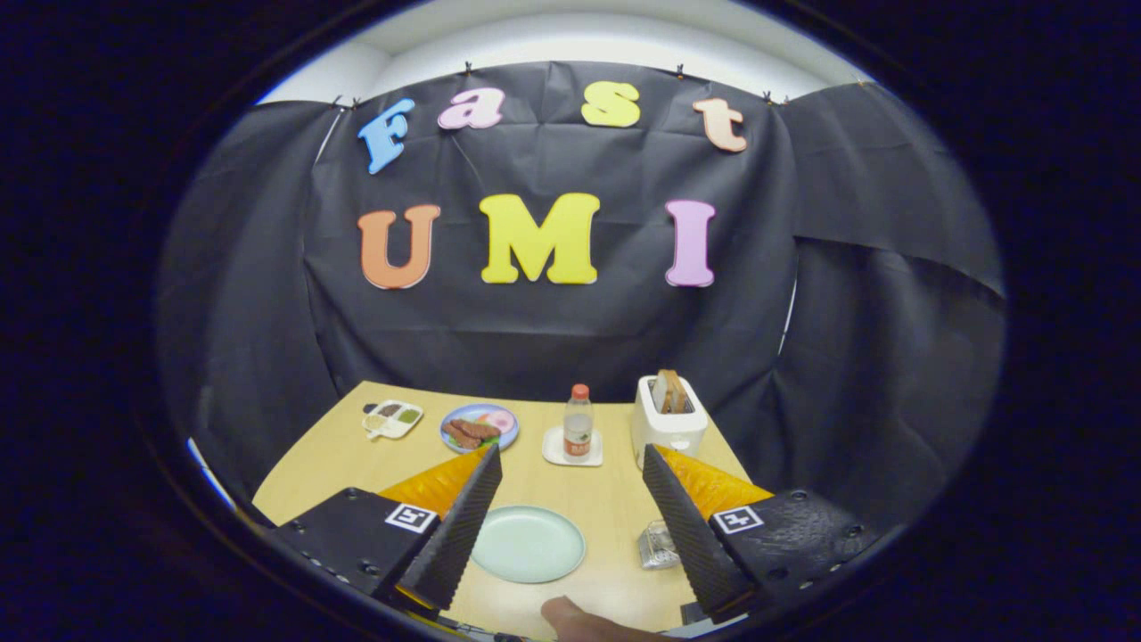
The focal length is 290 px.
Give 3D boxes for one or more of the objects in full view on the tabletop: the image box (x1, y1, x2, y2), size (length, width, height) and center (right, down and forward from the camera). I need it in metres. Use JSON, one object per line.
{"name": "white toaster", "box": [631, 375, 709, 469], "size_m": [0.195, 0.118, 0.180], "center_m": [0.197, 0.271, 0.563]}

